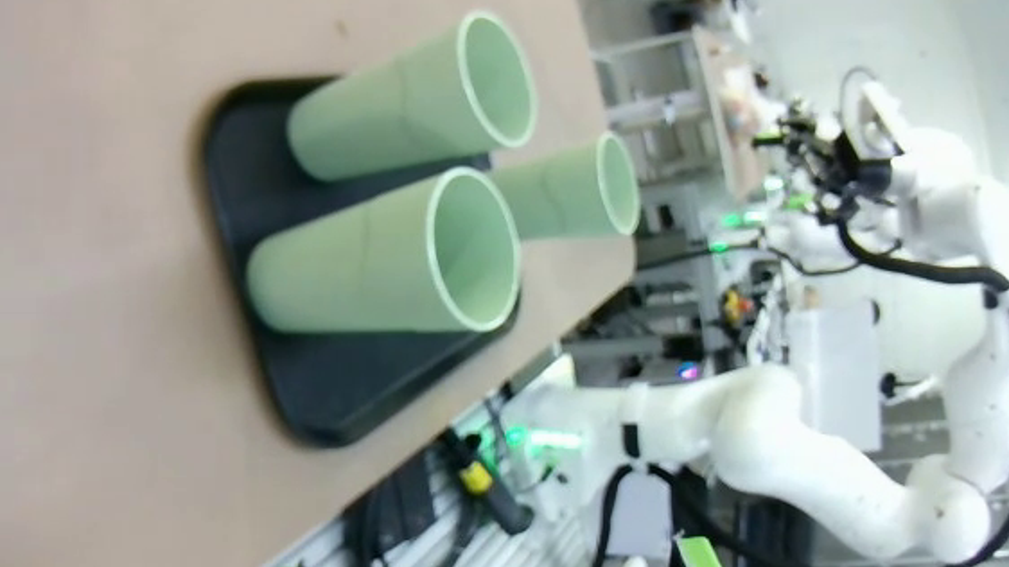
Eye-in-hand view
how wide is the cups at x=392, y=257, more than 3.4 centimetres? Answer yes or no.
Yes.
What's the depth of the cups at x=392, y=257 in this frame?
32.1 centimetres.
